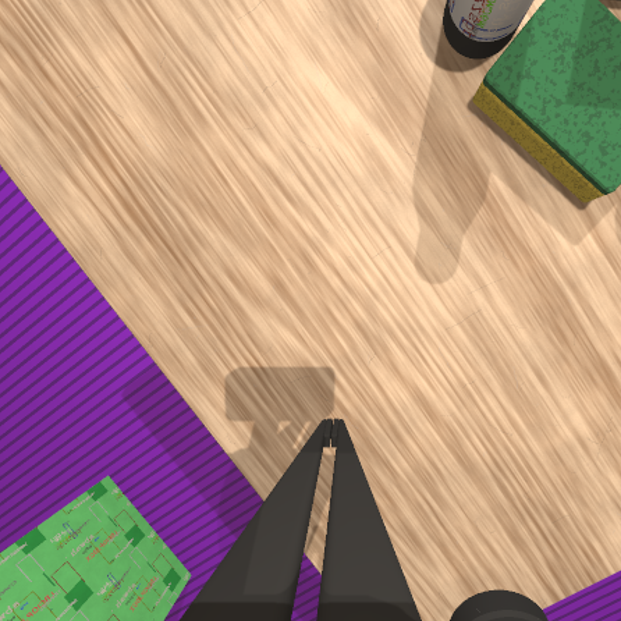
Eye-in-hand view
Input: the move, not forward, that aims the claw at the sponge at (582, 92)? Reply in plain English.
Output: You point straight at the sponge at (582, 92) after moving 14.9 cm right and 17.6 cm up.
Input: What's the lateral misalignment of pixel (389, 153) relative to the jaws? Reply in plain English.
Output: Taken left-right from the claw, pixel (389, 153) is located 3.4 cm right.
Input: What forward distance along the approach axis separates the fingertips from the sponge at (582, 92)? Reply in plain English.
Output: The forward distance from the fingertips along the tool axis to the sponge at (582, 92) is 8.4 cm.
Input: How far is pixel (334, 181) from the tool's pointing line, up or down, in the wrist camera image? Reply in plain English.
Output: In the eye-in-hand camera, the up/down gap between the gripper's aim and pixel (334, 181) is 13.5 cm up.
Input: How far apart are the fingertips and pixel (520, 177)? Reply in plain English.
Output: The gap between the jaw tips and pixel (520, 177) is about 21.6 cm.
